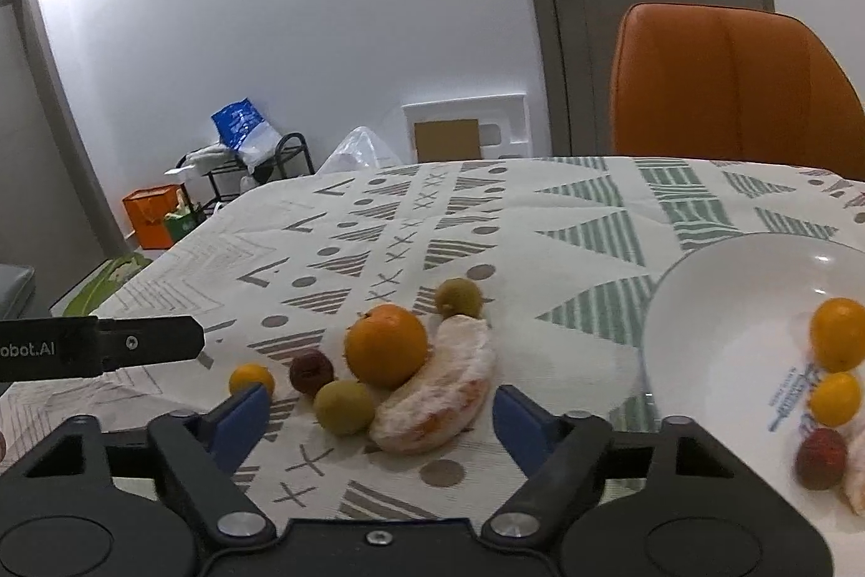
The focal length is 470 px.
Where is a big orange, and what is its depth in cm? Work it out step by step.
Pixel: (386, 346)
Edges: (360, 318), (411, 376)
Apparent size = √((411 − 360)² + (376 − 318)²) = 77 px
Real size ≈ 3.8 cm
Depth = focal length × real size / apparent size = 470 × 3.8 / 77 = 23.2 cm
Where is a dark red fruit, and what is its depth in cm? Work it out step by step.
Pixel: (312, 373)
Edges: (293, 386), (327, 357)
Apparent size = √((327 − 293)² + (386 − 357)²) = 45 px
Real size ≈ 2.4 cm
Depth = focal length × real size / apparent size = 470 × 2.4 / 45 = 25.1 cm
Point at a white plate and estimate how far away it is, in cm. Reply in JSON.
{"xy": [697, 304], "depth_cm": 19.1}
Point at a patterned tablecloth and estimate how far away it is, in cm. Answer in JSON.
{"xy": [585, 216], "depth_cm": 32.3}
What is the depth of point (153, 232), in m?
2.37
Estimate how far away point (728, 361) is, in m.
0.18
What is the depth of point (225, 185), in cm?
209.2
